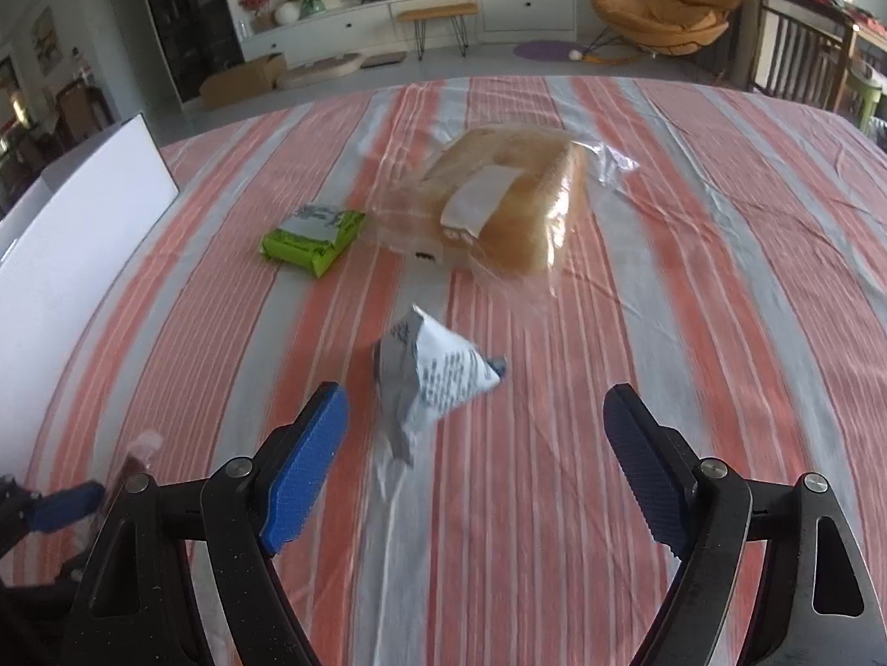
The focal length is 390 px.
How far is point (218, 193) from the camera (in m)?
0.30
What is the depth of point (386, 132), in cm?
32.3
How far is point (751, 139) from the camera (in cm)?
28.9
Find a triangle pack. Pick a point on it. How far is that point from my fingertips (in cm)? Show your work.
Where the fingertips would meet: at (476, 392), depth ≈ 12.9 cm
Triangle pack: at (432, 377), depth ≈ 13.1 cm
Forward = object depth − fingertip depth = 13.1 − 12.9 = 0.2 cm
Right of the fingertips ≈ -1.5 cm
Down from the fingertips ≈ -0.4 cm
Total distance = √(forward² + right² + down²) = √(0.2² + (-1.5)² + (-0.4)²) = 1.6 cm
